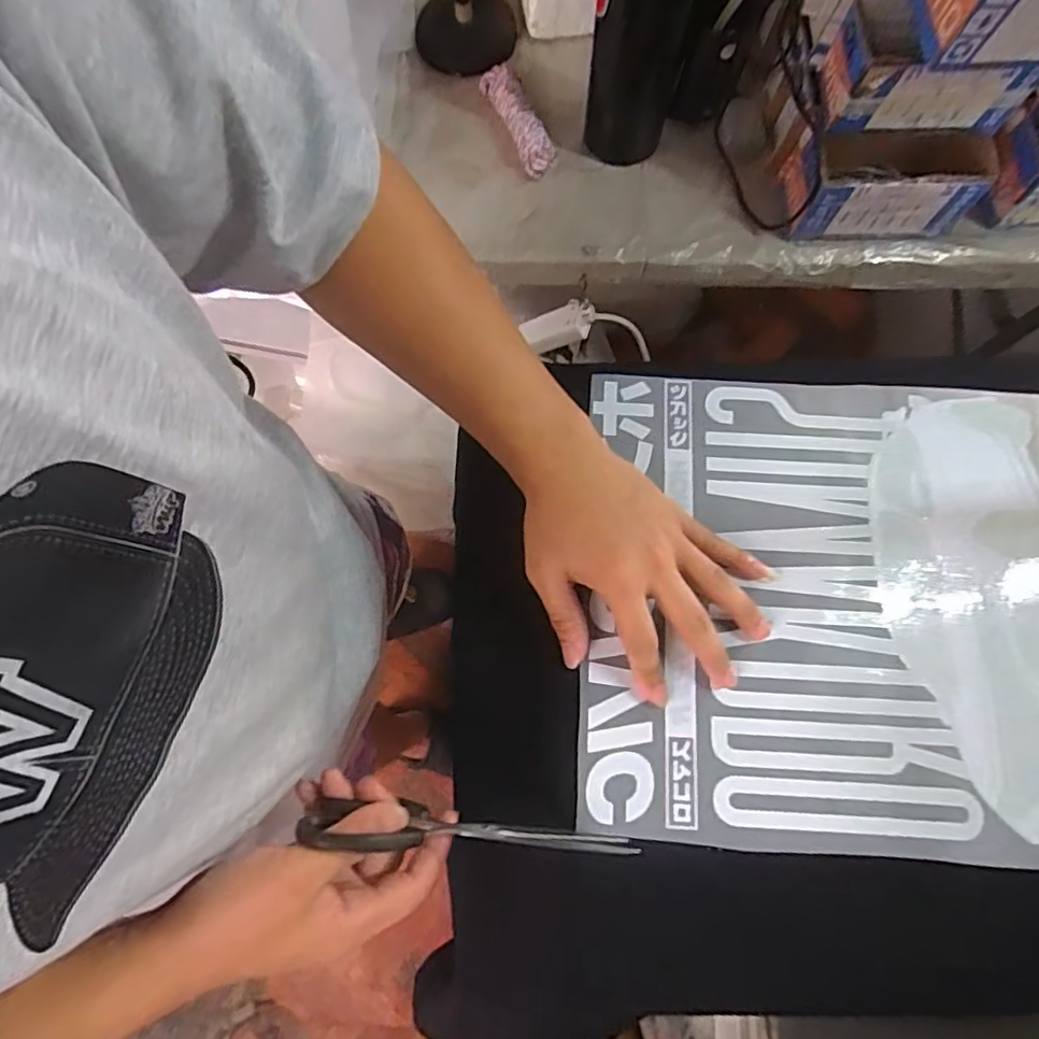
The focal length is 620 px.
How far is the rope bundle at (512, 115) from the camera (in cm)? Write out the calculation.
Edges: (489, 69), (545, 173)
Actual size ≈ 12.0 cm
Apparent size = √((545 − 489)² + (173 − 69)²) = 118 px
Depth = focal length × actual size ÷ apparent size = 620 × 12.0 ÷ 118 = 63.1 cm
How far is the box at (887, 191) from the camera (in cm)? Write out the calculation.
Edges: (778, 184), (994, 181)
Actual size ≈ 20.3 cm
Apparent size = √((994 − 778)² + (184 − 181)²) = 216 px
Depth = focal length × actual size ÷ apparent size = 620 × 20.3 ÷ 216 = 58.3 cm
